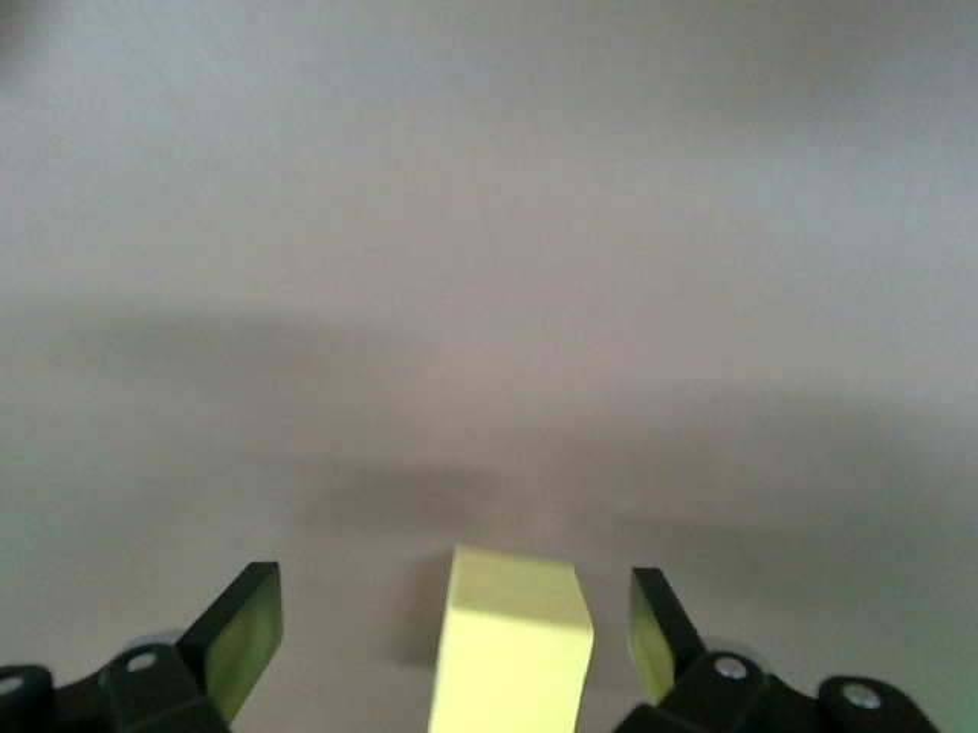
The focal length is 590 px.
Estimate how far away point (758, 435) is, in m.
0.288
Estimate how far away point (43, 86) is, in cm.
25.4
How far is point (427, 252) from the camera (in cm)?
26.9
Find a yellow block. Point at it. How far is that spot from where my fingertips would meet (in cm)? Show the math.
Where the fingertips would meet: at (456, 596), depth ≈ 16.4 cm
Yellow block: at (511, 642), depth ≈ 24.3 cm
Ahead = object depth − fingertip depth = 24.3 − 16.4 = 7.9 cm
Right of the fingertips ≈ 1.7 cm
Down from the fingertips ≈ 4.9 cm
Distance = √(ahead² + right² + down²) = √(7.9² + 1.7² + 4.9²) = 9.5 cm
